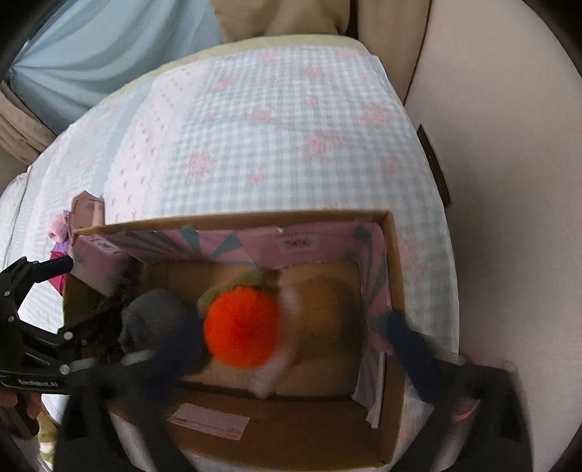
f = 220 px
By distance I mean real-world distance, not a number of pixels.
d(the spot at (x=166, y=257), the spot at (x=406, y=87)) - 728 mm.
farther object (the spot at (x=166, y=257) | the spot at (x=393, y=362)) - The spot at (x=166, y=257).
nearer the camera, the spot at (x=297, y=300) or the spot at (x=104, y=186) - The spot at (x=297, y=300).
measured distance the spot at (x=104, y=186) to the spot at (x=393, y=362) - 491 mm.
